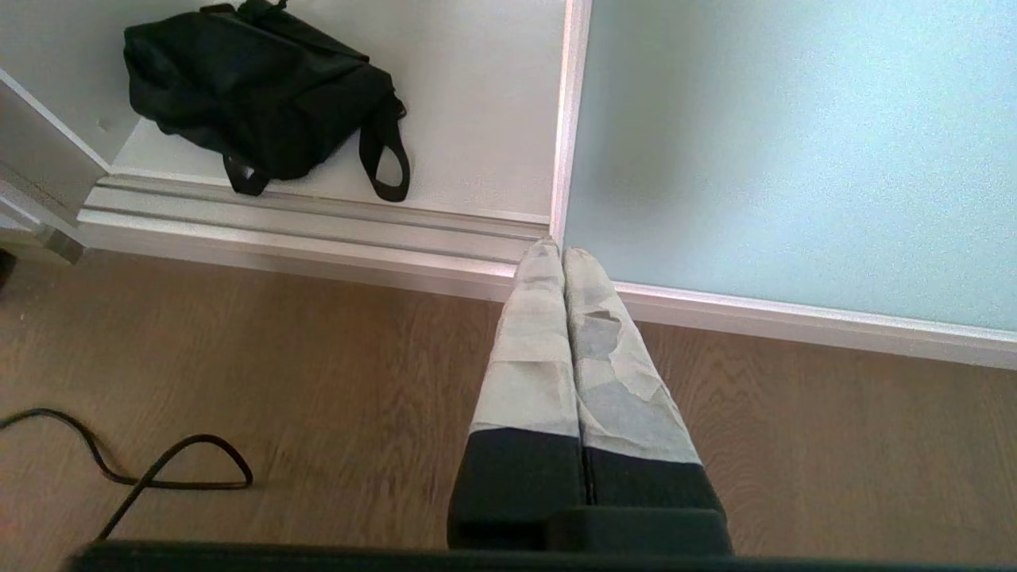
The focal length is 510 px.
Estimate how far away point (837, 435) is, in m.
0.69
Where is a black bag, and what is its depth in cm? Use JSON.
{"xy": [249, 84], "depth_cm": 75.6}
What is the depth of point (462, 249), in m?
0.73
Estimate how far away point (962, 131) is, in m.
0.40
